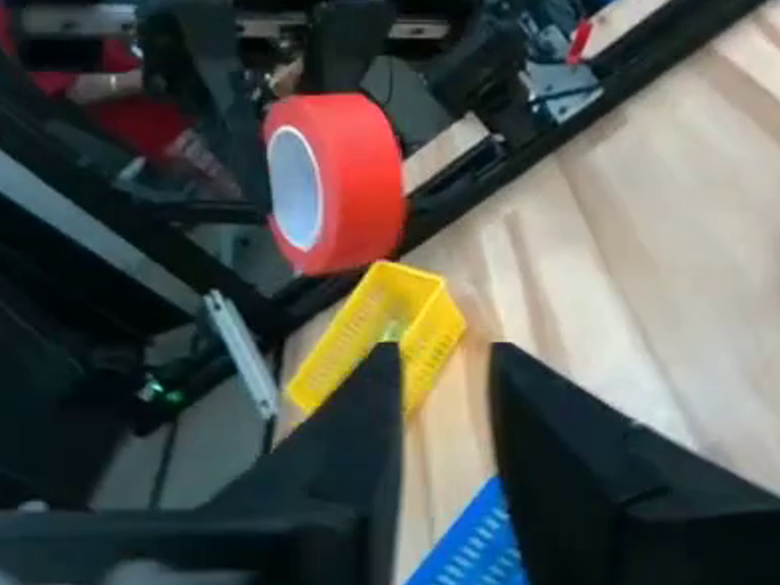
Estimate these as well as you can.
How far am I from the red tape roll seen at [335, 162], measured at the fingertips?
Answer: That's about 9.9cm.
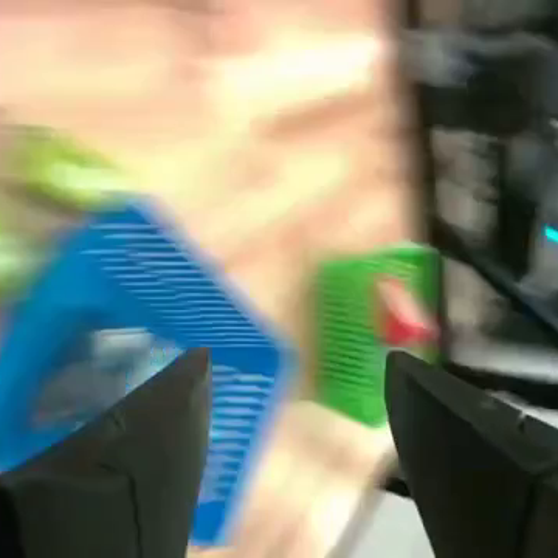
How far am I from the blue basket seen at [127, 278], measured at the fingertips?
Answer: That's about 19.2cm.
